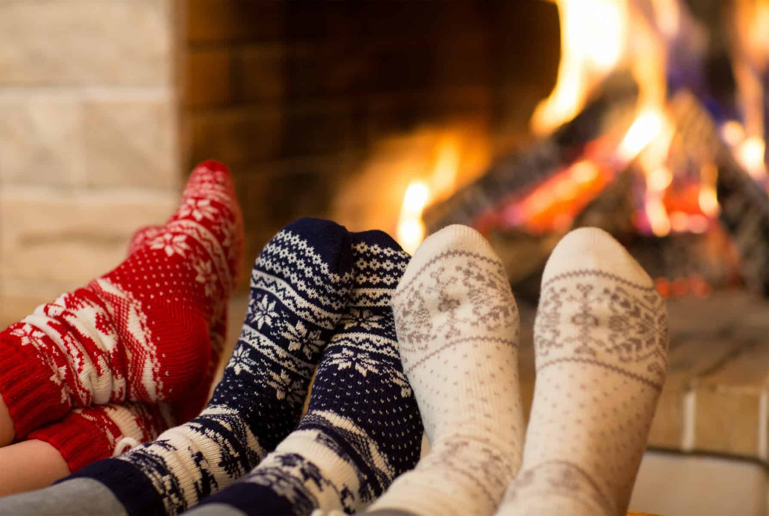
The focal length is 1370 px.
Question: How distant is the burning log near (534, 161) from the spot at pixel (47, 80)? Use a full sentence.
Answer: The estimated distance from the burning log near (534, 161) to the spot at pixel (47, 80) is 0.64m.

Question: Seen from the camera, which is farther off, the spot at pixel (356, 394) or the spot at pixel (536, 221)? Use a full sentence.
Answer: From the camera's viewpoint, the farther of the spot at pixel (356, 394) and the spot at pixel (536, 221) is the spot at pixel (536, 221).

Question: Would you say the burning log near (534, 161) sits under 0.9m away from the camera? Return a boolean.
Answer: False

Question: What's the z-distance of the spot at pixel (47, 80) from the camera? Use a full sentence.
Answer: The distance from the camera to the spot at pixel (47, 80) comes out to 1.72m.

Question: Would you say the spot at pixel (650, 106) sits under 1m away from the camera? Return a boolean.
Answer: False

